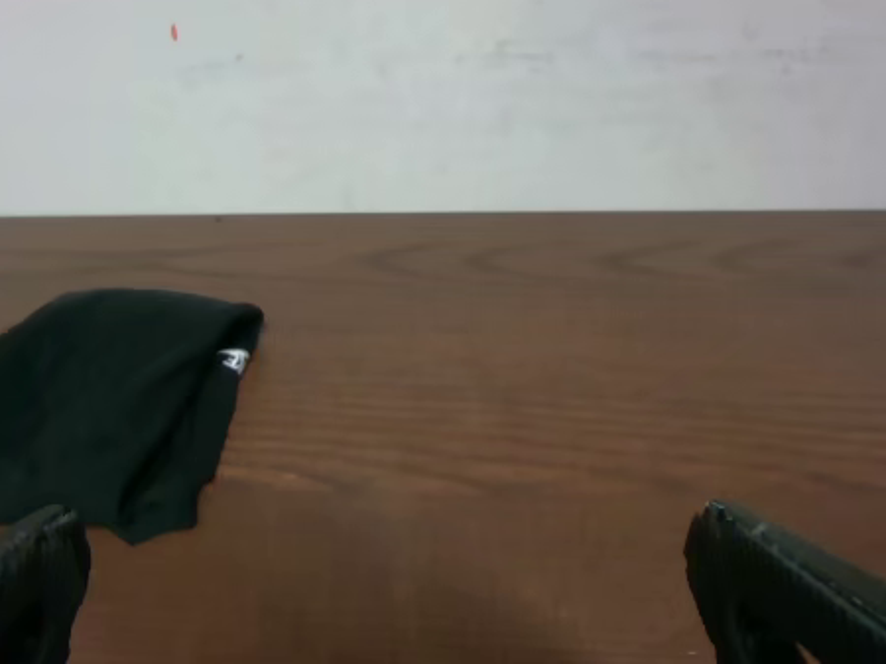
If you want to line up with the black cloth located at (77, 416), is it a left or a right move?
Left
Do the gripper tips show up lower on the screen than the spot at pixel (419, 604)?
No
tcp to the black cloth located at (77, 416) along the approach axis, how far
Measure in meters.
~0.199 meters
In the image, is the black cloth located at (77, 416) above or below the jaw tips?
Above
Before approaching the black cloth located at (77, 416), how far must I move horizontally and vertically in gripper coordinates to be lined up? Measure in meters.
Left: 0.160 meters, then down: 0.120 meters
